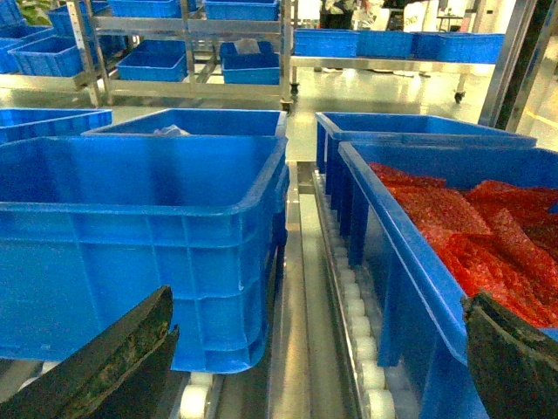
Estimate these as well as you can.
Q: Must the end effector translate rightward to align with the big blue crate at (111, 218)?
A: no
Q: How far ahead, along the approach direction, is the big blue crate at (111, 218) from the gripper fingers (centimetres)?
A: 15.0
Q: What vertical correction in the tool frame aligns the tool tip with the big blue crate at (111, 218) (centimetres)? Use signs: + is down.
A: 6.3
